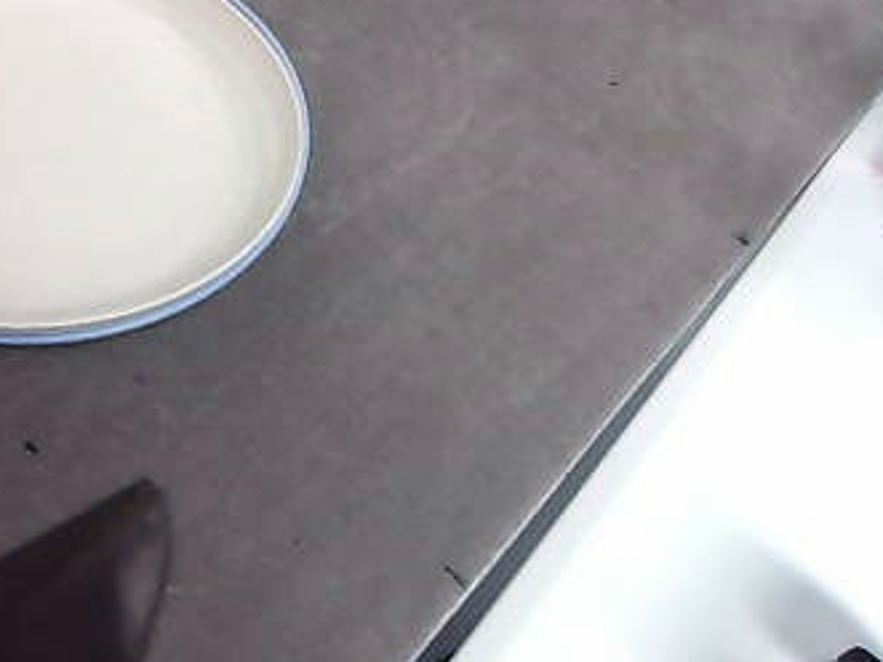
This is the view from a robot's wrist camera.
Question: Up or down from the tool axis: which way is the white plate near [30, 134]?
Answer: Down.

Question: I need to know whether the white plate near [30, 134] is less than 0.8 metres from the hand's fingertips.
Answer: Yep.

